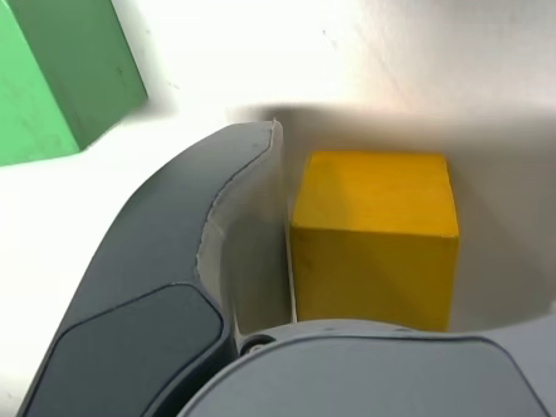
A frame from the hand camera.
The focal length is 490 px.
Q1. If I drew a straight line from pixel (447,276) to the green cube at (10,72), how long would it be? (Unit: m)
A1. Best guess: 0.113 m.

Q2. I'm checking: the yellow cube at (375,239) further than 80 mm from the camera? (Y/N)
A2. Y

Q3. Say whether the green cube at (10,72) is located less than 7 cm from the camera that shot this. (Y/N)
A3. N

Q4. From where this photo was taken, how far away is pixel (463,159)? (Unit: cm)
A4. I'd say 14.3 cm.

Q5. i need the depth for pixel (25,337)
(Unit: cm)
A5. Maybe 24.3 cm.

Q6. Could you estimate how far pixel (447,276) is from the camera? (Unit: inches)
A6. Roughly 4.6 in from the viewpoint.

